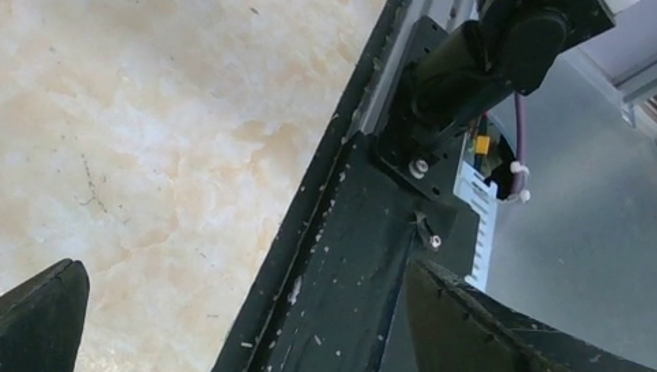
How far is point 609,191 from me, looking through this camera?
61.7 cm.

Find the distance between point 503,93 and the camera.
42.5 cm.

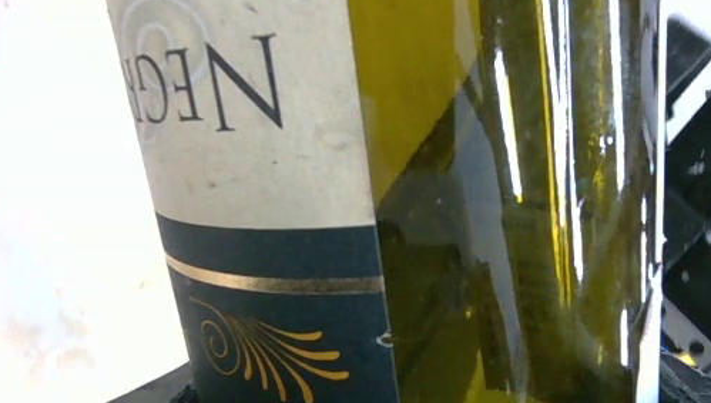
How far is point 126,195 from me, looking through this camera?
21.1 cm.

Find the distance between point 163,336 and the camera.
21.4 cm.

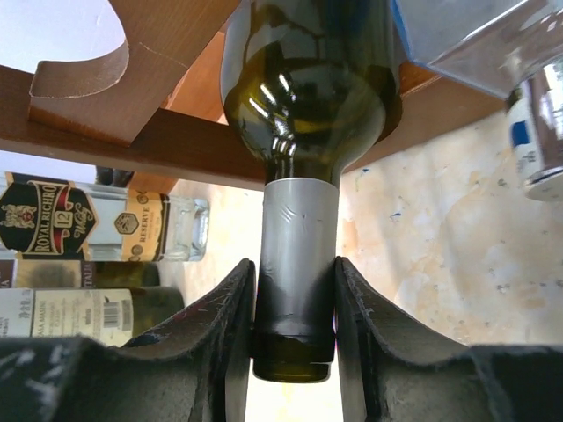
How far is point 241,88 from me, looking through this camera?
12.8 cm.

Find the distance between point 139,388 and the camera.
4.9 cm.

